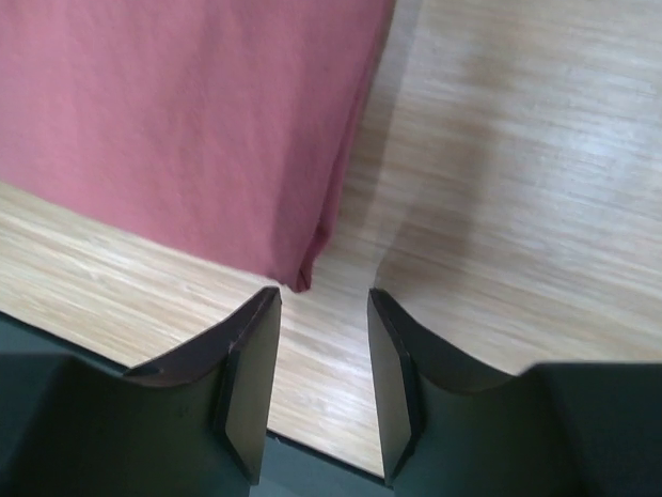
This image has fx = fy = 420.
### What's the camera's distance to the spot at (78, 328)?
The camera is 22.2 centimeters from the spot at (78, 328).

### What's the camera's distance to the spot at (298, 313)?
The camera is 16.7 centimeters from the spot at (298, 313).

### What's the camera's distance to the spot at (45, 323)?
The camera is 22.9 centimeters from the spot at (45, 323).

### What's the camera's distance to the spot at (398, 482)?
The camera is 8.9 centimeters from the spot at (398, 482).

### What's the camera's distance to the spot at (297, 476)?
The camera is 21.2 centimeters from the spot at (297, 476).

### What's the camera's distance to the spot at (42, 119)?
The camera is 15.8 centimeters from the spot at (42, 119).

